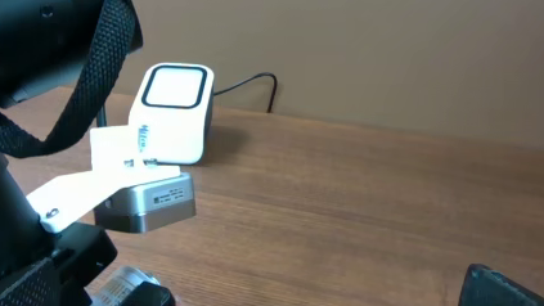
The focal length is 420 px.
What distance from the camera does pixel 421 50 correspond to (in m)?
0.56

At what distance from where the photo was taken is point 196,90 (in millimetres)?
512

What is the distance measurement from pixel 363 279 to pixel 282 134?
0.27 metres

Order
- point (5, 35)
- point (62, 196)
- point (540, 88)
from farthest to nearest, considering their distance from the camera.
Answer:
point (540, 88)
point (62, 196)
point (5, 35)

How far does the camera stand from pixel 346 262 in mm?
371

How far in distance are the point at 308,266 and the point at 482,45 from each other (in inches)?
15.23

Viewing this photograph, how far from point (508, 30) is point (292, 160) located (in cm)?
32.2

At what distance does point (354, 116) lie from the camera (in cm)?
62.8

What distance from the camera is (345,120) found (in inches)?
24.97

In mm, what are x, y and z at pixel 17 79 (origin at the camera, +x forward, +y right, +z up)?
(135, -85, 25)

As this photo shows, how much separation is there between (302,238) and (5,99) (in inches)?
11.85

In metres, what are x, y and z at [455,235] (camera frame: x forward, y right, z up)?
(0.414, 0.178, -0.080)

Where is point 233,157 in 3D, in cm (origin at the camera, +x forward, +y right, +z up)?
(52.1, -4.8, -0.5)

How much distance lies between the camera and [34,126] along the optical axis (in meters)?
0.56

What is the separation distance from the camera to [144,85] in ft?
1.68

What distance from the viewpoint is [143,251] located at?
1.202 ft

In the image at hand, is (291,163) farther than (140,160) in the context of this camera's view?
Yes

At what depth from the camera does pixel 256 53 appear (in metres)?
0.61

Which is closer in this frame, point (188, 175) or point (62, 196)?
point (62, 196)

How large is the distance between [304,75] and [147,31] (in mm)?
251

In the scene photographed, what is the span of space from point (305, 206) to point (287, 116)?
0.774ft

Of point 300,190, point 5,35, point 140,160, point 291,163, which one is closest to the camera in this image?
point 5,35

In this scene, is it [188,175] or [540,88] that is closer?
[188,175]
